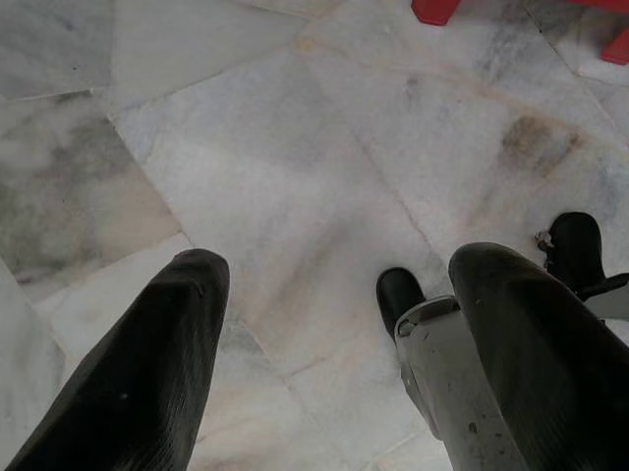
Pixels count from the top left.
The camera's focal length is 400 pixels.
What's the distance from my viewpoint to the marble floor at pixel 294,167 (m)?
0.645m.
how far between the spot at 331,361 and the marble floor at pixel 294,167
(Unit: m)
0.320m.
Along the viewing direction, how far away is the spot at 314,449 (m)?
0.656m.
